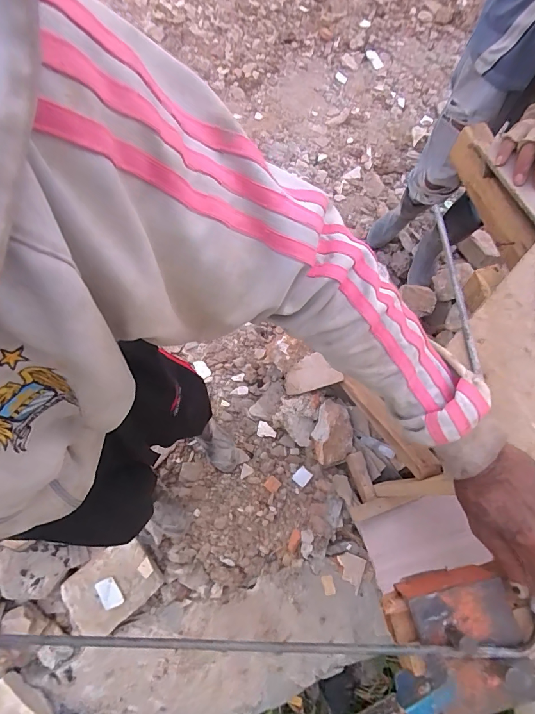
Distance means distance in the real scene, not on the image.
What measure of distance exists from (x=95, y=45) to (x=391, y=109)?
7.466 feet

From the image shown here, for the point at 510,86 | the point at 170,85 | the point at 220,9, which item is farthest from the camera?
the point at 220,9

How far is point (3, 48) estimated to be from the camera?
11.5 cm

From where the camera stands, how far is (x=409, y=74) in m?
1.977

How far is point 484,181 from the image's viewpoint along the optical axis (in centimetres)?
59.1

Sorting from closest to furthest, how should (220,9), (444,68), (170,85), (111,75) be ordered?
(111,75)
(170,85)
(444,68)
(220,9)

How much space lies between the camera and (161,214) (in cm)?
19.9

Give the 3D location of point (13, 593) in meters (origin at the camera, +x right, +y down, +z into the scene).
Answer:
(-0.784, 0.734, 1.126)

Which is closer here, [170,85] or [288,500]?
[170,85]

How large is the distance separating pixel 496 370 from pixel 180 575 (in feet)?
3.935

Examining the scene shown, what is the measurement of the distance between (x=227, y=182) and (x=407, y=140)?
2.067 meters

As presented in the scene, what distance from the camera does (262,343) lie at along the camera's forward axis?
59.35 inches

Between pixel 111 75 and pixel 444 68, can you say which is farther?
pixel 444 68

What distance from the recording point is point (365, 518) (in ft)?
3.930

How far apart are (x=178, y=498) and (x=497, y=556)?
114.9cm

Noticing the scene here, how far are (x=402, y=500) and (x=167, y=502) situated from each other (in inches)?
29.37

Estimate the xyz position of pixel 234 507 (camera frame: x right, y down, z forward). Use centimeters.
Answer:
(-11.7, 53.0, 128.7)

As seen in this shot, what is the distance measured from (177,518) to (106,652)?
489mm

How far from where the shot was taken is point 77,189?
0.162 metres

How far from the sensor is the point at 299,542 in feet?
4.057

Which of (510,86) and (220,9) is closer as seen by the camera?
(510,86)

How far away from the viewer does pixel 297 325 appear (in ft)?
1.058

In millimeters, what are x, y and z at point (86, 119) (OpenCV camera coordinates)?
(-71, -92, 151)
